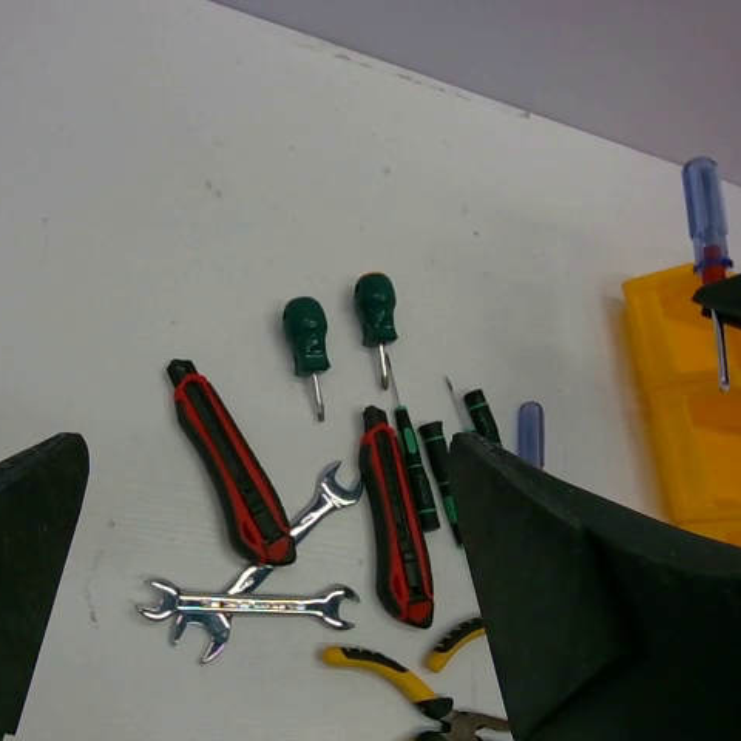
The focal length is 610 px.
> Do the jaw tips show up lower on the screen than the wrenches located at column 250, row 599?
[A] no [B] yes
A
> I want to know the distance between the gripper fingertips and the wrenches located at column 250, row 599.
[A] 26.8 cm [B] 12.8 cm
A
